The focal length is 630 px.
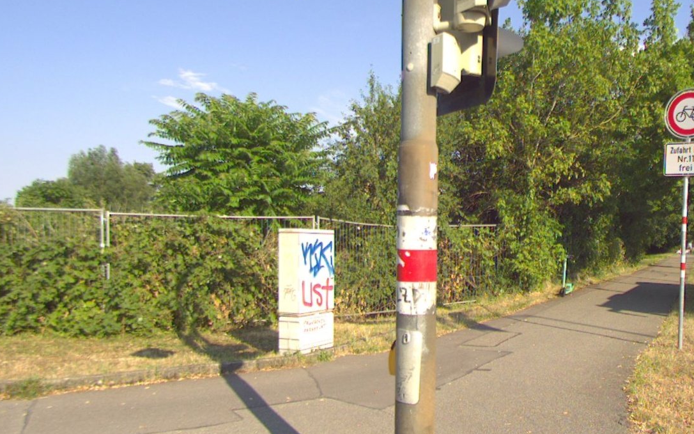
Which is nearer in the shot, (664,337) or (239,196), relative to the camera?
(664,337)

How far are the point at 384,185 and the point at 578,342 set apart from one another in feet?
20.9

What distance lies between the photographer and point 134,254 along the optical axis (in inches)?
412

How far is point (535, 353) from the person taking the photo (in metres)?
8.00

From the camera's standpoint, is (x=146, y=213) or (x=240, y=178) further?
(x=240, y=178)

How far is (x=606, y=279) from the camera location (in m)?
23.8

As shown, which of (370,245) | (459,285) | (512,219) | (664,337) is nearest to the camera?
(664,337)

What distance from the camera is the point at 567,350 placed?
821 cm

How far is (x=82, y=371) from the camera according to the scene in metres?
6.66

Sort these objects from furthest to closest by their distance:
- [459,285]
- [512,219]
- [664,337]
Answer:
[512,219] → [459,285] → [664,337]

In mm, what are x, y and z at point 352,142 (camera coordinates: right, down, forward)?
(148, -1495, 13447)

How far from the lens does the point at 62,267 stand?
11207 millimetres

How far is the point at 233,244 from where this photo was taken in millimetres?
10685

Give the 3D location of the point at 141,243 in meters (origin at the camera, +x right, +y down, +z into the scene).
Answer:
(-3.31, 0.44, 10.94)

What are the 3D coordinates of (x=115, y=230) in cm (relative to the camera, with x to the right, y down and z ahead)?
(-378, 23, 1117)

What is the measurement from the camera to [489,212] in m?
20.1

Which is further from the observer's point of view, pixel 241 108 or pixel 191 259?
pixel 241 108

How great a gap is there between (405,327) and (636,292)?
1153 centimetres

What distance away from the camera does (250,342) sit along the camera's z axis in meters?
9.12

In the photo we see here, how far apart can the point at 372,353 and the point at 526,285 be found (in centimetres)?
887

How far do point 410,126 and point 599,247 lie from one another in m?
13.5

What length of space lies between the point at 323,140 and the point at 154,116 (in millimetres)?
3438

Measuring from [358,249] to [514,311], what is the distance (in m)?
3.49
